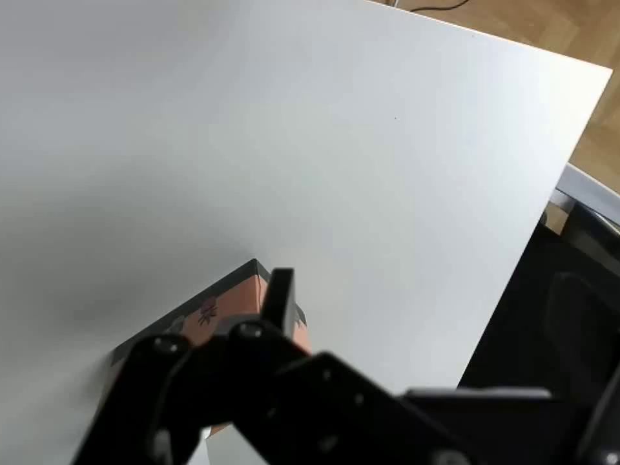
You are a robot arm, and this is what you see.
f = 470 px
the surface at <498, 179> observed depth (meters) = 0.63
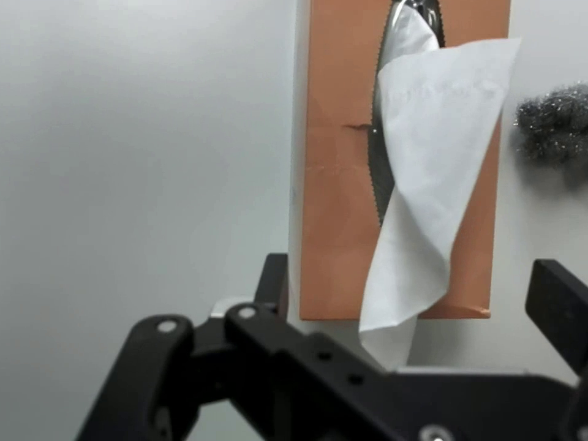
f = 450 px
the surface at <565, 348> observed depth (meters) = 0.13
